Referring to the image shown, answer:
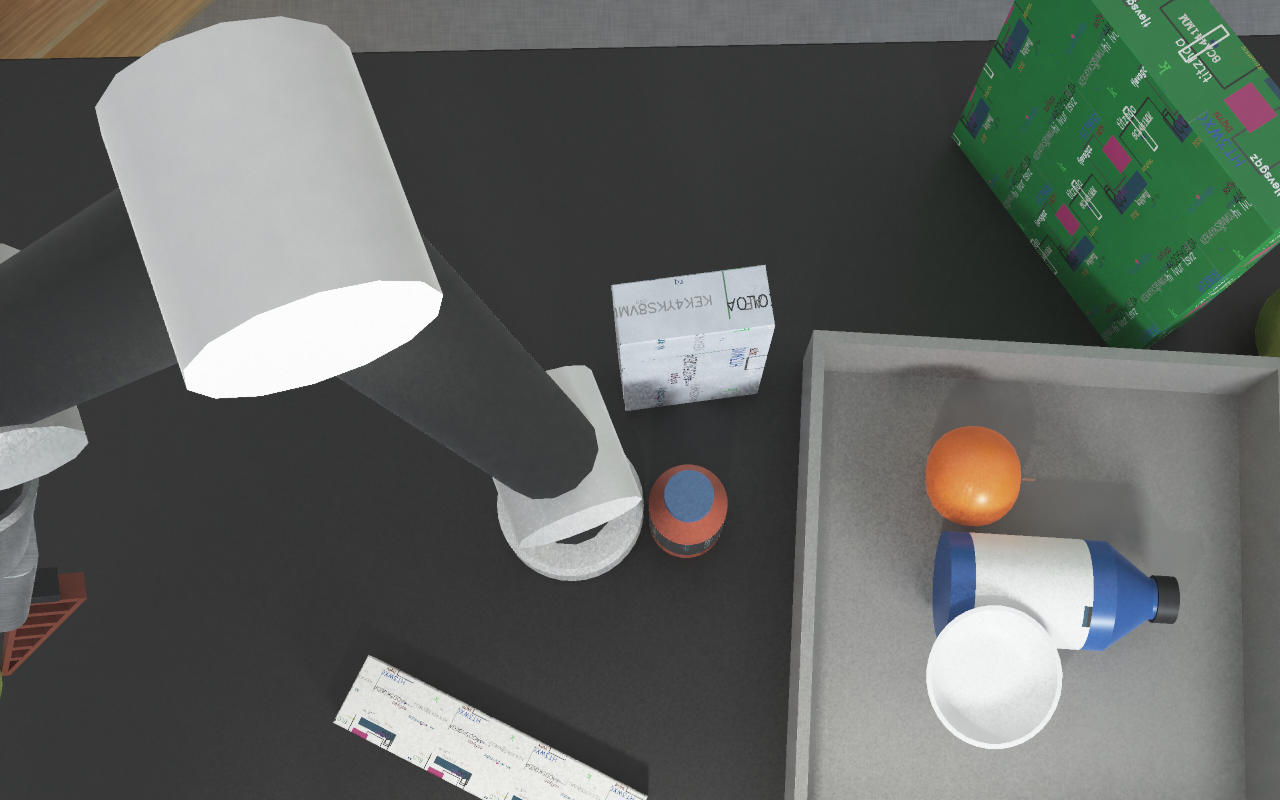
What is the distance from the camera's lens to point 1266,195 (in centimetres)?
82.2

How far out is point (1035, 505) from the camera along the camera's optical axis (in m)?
1.062

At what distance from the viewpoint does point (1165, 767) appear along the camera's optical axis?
3.356 feet

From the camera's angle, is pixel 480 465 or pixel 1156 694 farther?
pixel 1156 694

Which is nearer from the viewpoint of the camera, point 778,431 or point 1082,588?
point 1082,588

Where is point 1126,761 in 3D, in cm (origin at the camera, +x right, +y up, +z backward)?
(31.1, -23.1, -102.4)

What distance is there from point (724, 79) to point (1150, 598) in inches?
18.01

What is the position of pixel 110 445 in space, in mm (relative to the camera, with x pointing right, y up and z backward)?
(-358, -31, -1081)

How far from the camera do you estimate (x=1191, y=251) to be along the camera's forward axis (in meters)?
0.907

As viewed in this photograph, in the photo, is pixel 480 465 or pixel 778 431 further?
pixel 778 431

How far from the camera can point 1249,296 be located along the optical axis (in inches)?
43.15

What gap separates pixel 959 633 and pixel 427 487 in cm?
36.0

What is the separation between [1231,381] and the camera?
1.044m

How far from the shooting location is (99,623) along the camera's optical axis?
1.054 m

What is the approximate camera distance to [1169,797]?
3.342 ft

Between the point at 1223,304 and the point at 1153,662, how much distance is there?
0.251 m

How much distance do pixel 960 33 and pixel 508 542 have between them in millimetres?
1323

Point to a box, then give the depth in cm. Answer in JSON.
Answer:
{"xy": [465, 742], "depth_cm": 100.0}
